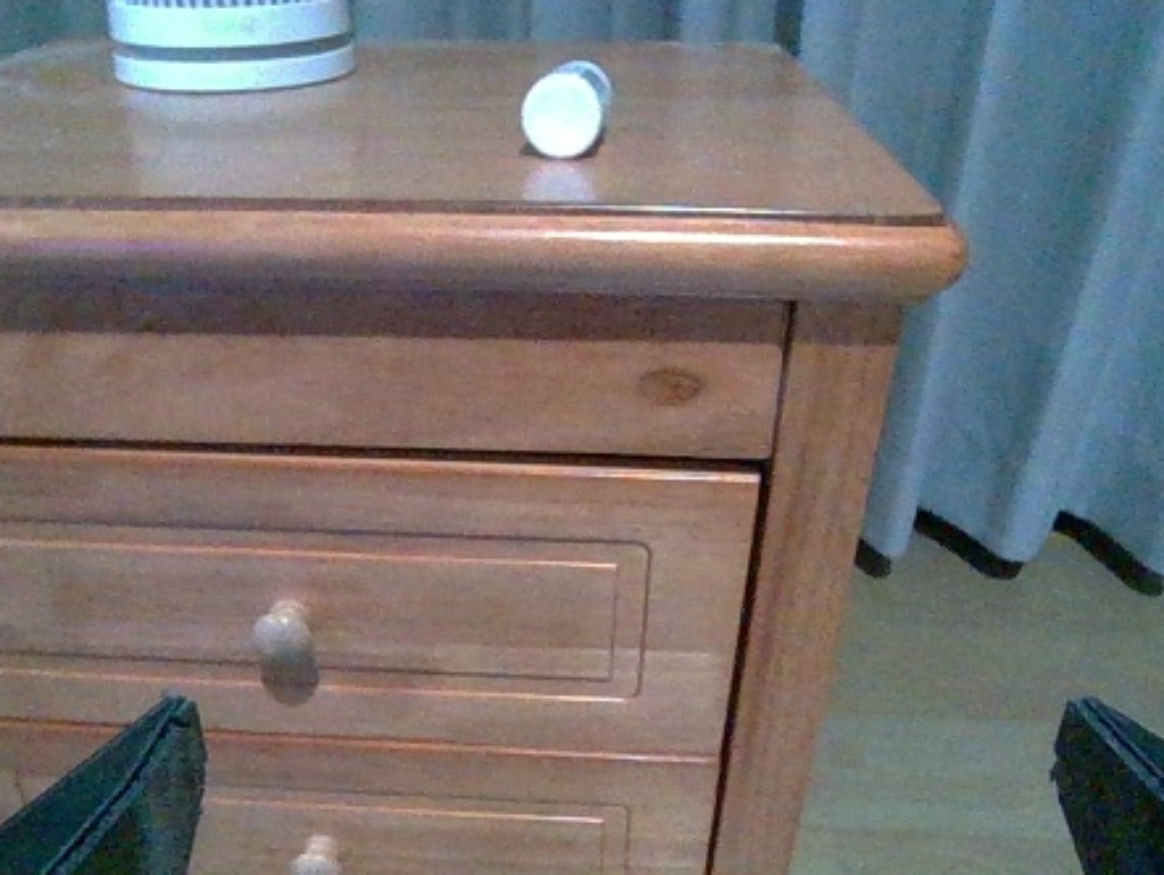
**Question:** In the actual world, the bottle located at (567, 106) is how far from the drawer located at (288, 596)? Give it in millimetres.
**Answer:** 220mm.

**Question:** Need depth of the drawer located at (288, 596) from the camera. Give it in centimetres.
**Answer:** 43.0cm.

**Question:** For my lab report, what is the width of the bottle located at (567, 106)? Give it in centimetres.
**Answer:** 2.9cm.

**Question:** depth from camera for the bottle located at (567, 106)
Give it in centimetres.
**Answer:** 37.7cm.

